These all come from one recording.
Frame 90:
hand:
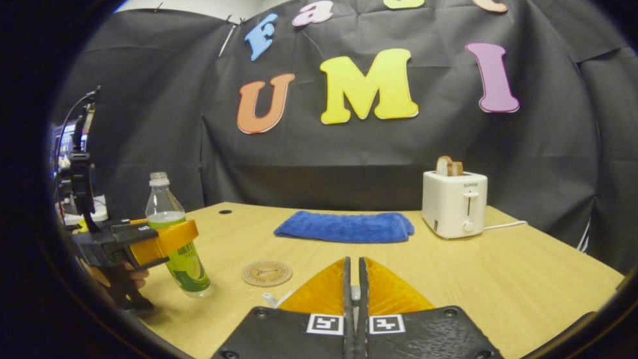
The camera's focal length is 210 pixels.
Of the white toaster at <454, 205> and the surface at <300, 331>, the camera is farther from the white toaster at <454, 205>.
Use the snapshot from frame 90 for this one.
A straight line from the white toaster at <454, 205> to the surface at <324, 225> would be 36 cm long.
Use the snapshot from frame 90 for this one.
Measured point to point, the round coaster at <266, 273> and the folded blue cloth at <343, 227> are 28 cm apart.
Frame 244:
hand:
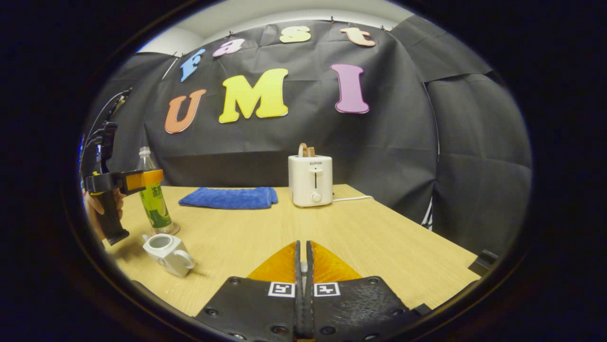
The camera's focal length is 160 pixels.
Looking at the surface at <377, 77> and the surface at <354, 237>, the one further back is the surface at <377, 77>.
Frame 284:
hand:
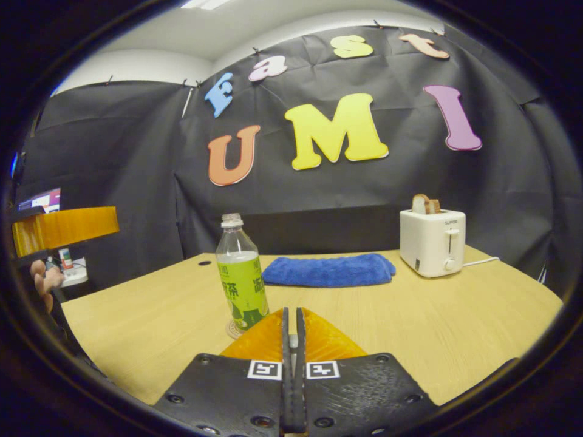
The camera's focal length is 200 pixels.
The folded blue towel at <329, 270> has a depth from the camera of 53 cm.
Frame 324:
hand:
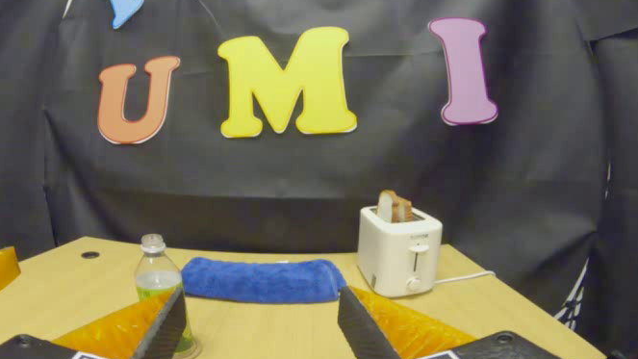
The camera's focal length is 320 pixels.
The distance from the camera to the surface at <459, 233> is 81 cm.
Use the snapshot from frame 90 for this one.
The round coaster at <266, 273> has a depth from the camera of 36 cm.
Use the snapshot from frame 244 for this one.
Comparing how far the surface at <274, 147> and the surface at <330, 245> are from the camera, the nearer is the surface at <330, 245>.
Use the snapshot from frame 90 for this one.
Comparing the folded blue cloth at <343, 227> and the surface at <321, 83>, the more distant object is the surface at <321, 83>.
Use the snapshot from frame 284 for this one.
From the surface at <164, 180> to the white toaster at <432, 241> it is 115 cm.
